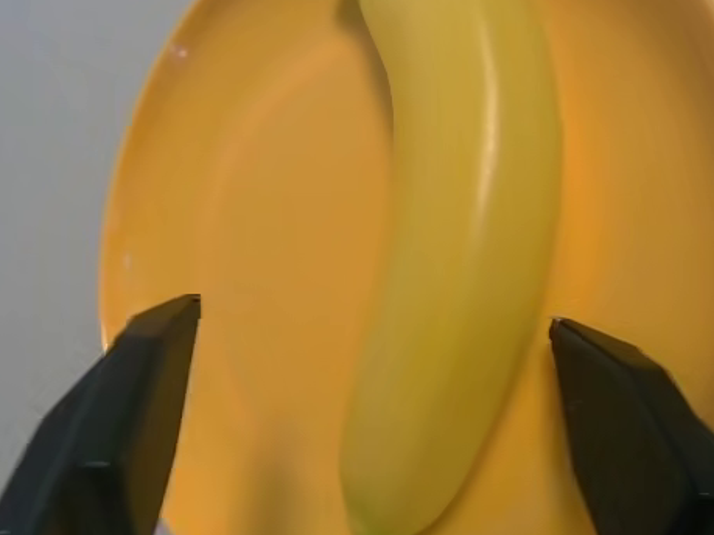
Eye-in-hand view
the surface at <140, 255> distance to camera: 228 millimetres.
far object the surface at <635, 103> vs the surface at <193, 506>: The surface at <193, 506>.
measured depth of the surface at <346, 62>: 185 millimetres.
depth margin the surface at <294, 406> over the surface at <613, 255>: 43 millimetres.
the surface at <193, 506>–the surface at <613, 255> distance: 143 millimetres.
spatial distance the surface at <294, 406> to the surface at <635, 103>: 119 millimetres.
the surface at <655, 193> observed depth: 135 millimetres.
